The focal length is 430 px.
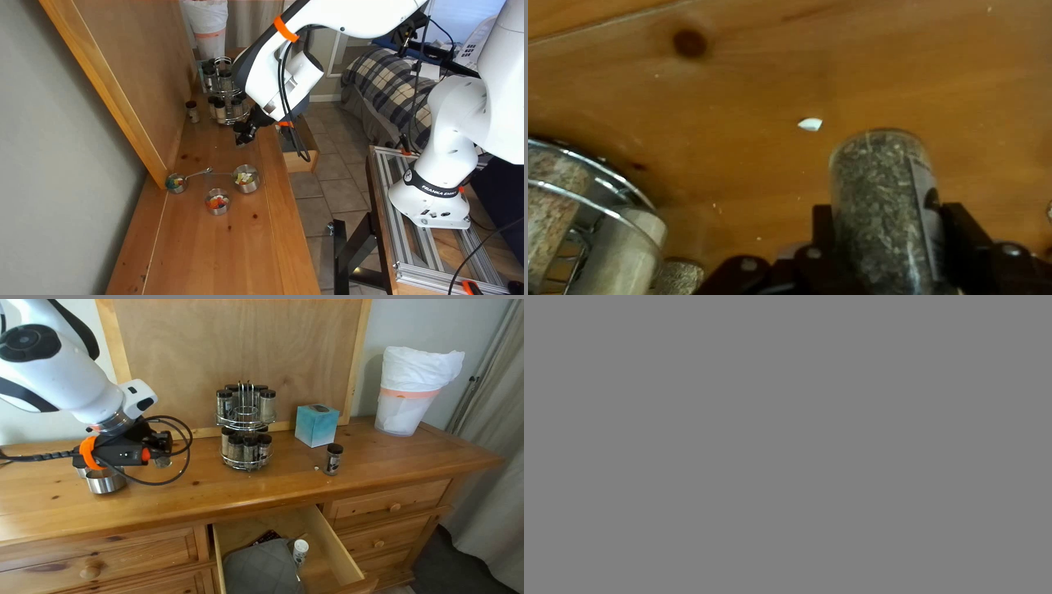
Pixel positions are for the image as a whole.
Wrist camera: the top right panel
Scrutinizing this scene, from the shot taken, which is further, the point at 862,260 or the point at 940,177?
the point at 940,177

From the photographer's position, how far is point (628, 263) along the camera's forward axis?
0.28 m

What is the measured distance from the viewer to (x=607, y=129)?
26.7cm

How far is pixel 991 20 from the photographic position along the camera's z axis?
0.18 m

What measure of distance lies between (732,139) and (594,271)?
125 millimetres

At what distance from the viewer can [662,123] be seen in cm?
25.7

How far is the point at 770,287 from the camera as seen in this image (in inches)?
4.49

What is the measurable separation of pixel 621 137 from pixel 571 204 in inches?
1.93

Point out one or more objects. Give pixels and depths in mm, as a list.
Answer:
- spice bottle (876, 176): 163 mm

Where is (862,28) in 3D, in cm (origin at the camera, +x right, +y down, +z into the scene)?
(3.2, -5.2, 18.9)

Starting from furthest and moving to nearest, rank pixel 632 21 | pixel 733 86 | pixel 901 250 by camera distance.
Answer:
pixel 733 86 → pixel 632 21 → pixel 901 250

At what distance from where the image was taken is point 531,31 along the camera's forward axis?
0.21 meters

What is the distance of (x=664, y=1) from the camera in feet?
0.62

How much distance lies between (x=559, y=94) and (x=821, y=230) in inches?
7.24

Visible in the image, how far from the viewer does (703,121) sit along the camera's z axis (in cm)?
25.1

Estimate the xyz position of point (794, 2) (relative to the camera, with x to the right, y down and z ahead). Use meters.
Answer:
(0.002, -0.060, 0.184)

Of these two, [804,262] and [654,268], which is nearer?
[804,262]

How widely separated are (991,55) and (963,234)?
9.5cm
